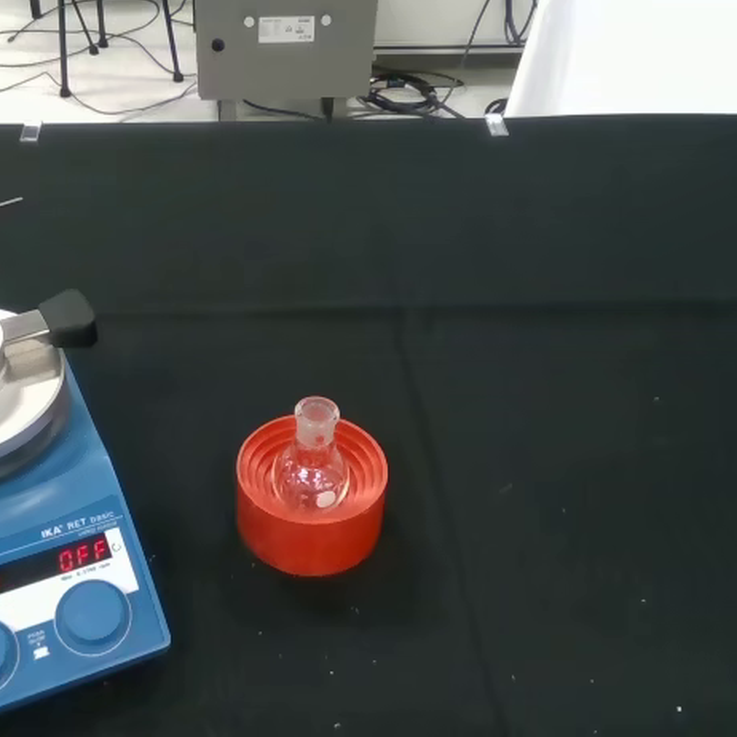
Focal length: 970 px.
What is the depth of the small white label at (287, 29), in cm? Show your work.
True size ~ 13.1 cm
Edge pixels: (258, 30), (314, 29)
Size in pixels = sqrt((314 - 258)**2 + (30 - 29)**2) = 56 px
Depth = focal length * true size / size in pixels = 970 * 13.1 / 56 = 226.9 cm
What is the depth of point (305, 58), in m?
2.334
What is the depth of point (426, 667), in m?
0.559
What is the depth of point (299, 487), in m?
0.599
